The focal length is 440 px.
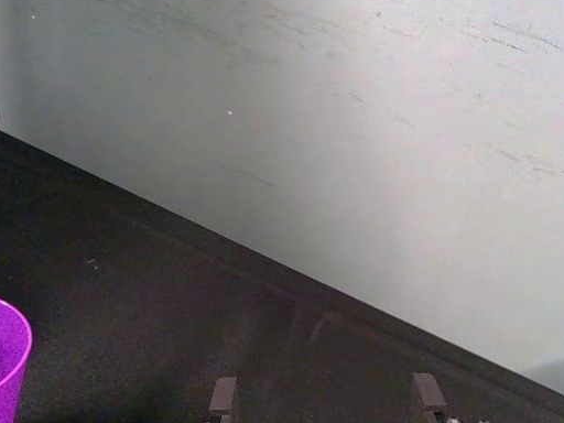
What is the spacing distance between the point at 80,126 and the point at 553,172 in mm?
809

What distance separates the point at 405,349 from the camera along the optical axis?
366 mm

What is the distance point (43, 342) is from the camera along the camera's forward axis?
286mm

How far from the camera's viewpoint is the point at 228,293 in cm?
37.1

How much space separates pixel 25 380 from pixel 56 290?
7.4cm

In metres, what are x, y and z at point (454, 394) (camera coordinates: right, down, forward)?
(0.139, 0.148, 0.337)

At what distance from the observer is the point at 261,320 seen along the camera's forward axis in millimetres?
355

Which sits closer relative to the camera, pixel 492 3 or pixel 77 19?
pixel 492 3

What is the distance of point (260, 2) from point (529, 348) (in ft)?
2.266

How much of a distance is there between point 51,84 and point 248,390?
772 mm

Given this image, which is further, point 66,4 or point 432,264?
point 66,4

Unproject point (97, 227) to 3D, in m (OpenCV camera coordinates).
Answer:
(-0.167, 0.015, 0.396)

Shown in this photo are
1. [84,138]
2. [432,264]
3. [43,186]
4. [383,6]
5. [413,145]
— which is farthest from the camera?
[84,138]

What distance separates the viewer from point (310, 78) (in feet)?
2.182

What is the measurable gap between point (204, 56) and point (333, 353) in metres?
0.543

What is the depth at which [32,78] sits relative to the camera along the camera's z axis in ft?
2.774

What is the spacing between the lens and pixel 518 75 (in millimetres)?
568

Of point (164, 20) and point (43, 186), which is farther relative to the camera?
point (164, 20)

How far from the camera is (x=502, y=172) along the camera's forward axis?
2.009ft

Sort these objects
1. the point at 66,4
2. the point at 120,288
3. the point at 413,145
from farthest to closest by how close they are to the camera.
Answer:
1. the point at 66,4
2. the point at 413,145
3. the point at 120,288

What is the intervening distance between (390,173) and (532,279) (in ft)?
0.892

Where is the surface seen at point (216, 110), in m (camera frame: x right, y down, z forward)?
(-0.109, -0.167, 0.734)

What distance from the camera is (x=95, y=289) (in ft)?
1.094
